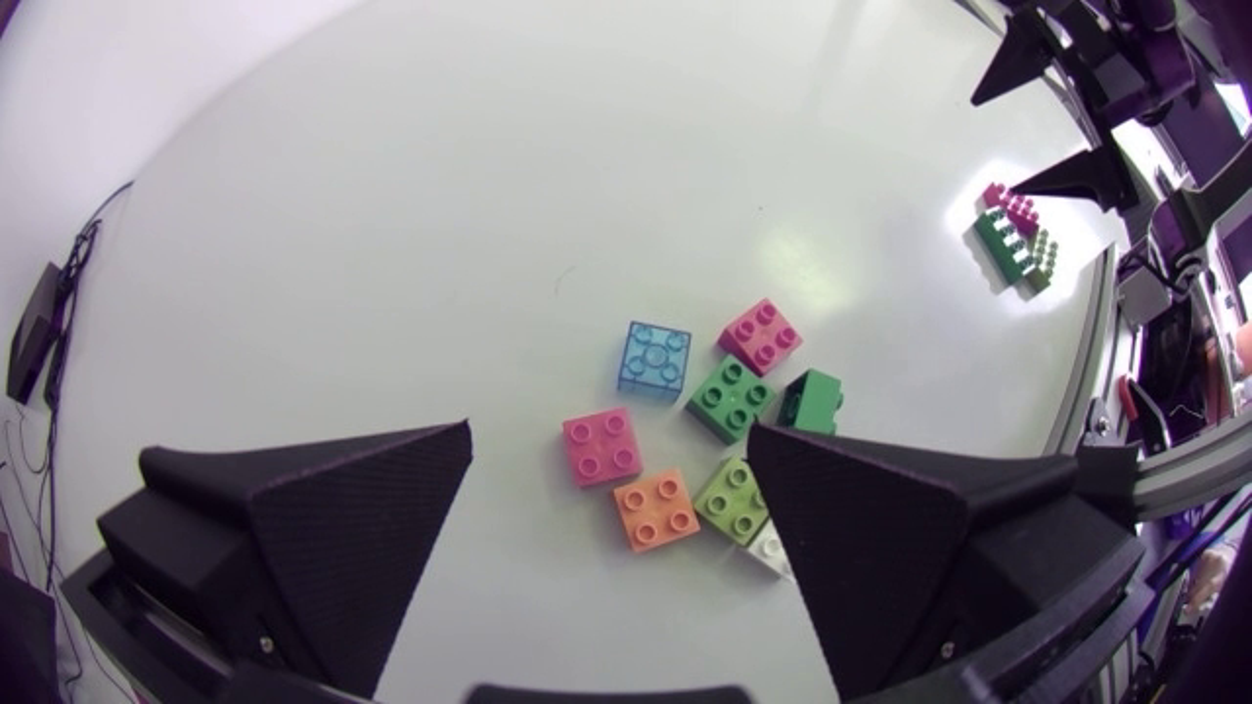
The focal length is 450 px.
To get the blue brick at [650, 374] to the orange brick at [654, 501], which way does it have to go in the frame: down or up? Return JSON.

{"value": "down"}

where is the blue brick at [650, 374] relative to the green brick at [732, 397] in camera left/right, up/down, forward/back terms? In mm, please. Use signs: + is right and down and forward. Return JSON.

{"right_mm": -39, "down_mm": -11, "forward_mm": 5}

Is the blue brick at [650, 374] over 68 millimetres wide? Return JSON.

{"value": false}

